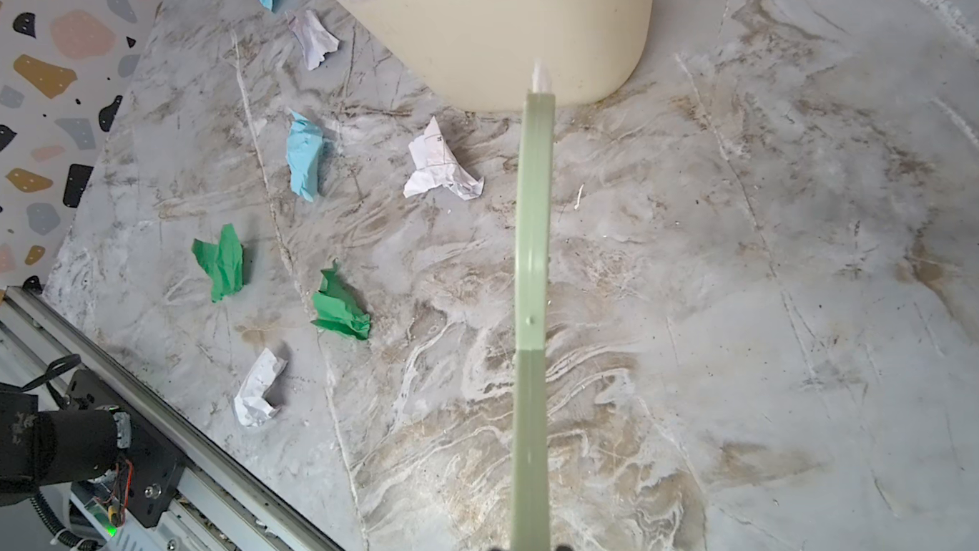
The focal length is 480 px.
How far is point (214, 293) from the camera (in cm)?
46.0
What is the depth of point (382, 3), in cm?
26.7
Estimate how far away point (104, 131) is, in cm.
65.4
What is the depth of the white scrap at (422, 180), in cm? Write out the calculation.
Physical size ≈ 4.9 cm
Edge pixels: (404, 194), (454, 157)
Size in pixels = √((454 - 404)² + (194 - 157)²) = 62 px
Distance from the camera = focal length · physical size / size in pixels = 480 · 4.9 / 62 = 37.9 cm
